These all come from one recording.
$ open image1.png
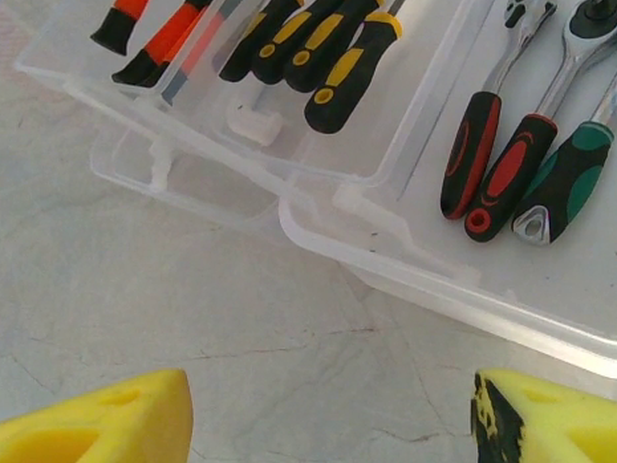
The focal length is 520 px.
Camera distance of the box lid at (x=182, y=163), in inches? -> 14.6
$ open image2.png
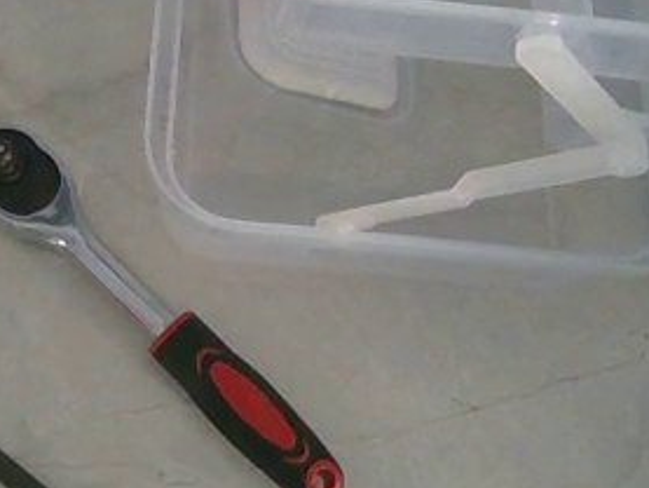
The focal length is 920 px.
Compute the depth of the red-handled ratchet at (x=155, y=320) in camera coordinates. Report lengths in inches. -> 10.7
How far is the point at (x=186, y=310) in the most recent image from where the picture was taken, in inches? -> 10.5
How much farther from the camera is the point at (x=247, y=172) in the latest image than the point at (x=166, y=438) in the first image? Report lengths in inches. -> 8.6
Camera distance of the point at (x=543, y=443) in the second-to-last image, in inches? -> 2.6
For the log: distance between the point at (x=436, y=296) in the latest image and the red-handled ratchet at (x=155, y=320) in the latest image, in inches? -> 3.6
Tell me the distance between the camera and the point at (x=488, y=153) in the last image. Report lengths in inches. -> 12.8
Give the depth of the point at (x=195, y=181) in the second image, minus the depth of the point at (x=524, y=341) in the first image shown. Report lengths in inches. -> 3.0
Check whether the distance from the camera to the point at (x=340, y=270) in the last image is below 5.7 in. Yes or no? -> No
